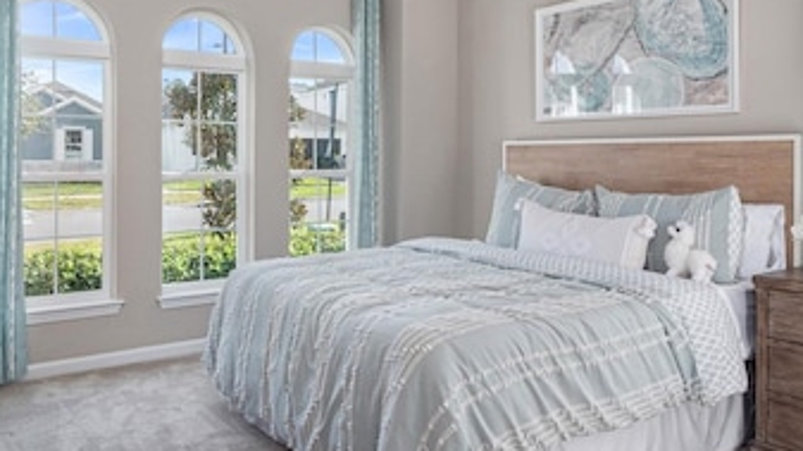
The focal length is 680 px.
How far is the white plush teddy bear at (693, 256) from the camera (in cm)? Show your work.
Edges: (689, 223), (689, 279)
Actual size ≈ 25.3 cm
Apparent size = 279 - 223 = 56 px
Depth = focal length · actual size / apparent size = 680 · 25.3 / 56 = 307.2 cm
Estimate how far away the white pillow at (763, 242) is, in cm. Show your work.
Edges: (752, 203), (752, 279)
Actual size ≈ 35.4 cm
Apparent size = 279 - 203 = 76 px
Depth = focal length · actual size / apparent size = 680 · 35.4 / 76 = 316.7 cm
